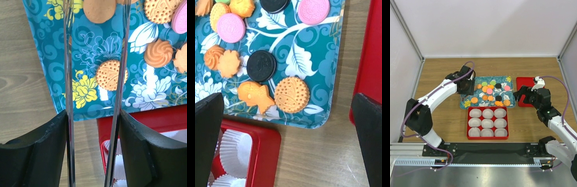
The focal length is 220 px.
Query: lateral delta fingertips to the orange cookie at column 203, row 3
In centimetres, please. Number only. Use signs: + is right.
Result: -13.9
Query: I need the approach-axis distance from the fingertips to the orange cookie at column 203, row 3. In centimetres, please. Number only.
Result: 28.0
